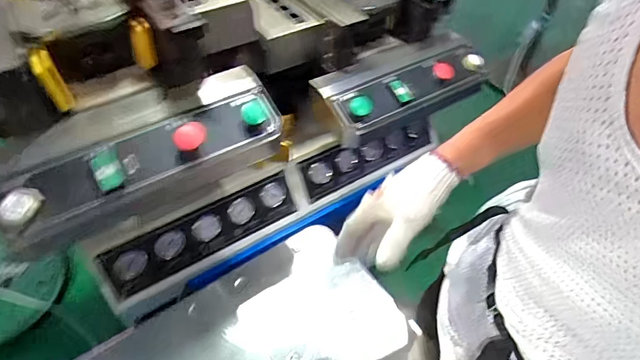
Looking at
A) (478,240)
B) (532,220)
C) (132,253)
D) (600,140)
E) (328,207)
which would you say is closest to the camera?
(600,140)

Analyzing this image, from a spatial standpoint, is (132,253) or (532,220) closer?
(532,220)

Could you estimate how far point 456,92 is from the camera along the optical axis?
3.040ft

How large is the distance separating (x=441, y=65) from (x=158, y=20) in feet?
1.93

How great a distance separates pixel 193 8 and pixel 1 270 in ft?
3.61

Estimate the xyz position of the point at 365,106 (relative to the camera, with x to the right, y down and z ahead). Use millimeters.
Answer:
(91, -148, 830)

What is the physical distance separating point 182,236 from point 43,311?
84.8cm

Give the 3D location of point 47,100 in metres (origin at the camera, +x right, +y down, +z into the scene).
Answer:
(-0.396, -0.115, 0.599)

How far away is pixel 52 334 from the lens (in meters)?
1.38

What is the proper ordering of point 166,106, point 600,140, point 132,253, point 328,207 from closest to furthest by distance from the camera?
1. point 600,140
2. point 166,106
3. point 132,253
4. point 328,207

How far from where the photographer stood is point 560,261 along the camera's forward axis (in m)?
0.35

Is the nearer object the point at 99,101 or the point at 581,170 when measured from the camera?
the point at 581,170

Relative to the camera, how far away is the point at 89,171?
1.931 feet

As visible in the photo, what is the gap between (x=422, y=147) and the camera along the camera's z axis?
1.14m

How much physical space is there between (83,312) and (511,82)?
2.27m

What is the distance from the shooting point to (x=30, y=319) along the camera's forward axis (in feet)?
4.37

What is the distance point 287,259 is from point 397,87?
0.42 meters

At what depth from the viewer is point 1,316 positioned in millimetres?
1295

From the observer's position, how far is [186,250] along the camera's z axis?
851 millimetres

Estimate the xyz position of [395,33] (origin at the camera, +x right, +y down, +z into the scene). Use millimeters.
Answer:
(168, -328, 925)

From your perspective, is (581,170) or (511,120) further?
(511,120)

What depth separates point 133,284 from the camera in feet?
2.67

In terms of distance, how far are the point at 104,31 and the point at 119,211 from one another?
28.8cm
